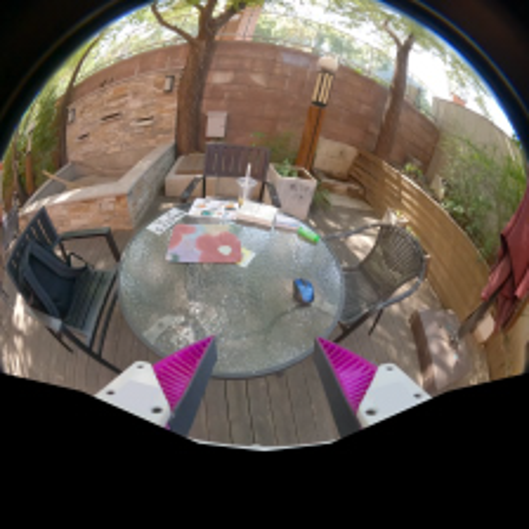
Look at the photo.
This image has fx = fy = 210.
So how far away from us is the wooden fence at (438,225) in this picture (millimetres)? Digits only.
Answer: 1764
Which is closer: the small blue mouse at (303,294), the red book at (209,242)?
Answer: small blue mouse
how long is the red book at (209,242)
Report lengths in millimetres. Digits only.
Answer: 244
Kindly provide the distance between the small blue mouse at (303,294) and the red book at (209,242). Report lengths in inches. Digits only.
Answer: 14.4
